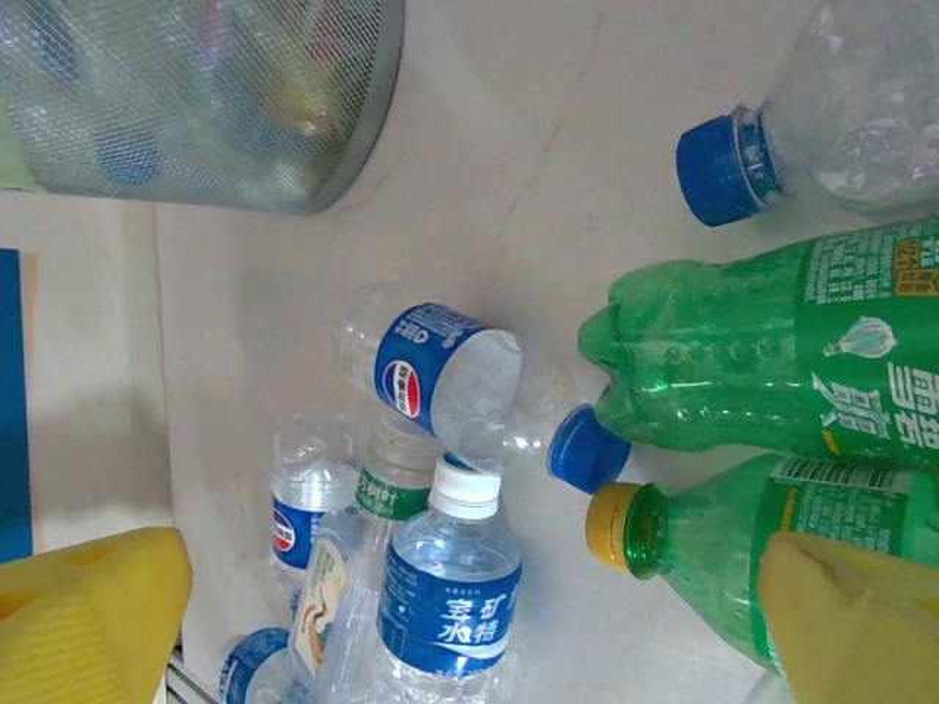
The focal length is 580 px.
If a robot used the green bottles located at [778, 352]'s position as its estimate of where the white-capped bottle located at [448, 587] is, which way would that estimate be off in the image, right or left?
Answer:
right
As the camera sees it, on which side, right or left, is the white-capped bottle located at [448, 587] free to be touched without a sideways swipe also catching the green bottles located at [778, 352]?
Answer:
left
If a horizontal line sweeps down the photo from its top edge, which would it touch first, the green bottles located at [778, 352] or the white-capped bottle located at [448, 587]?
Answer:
the green bottles
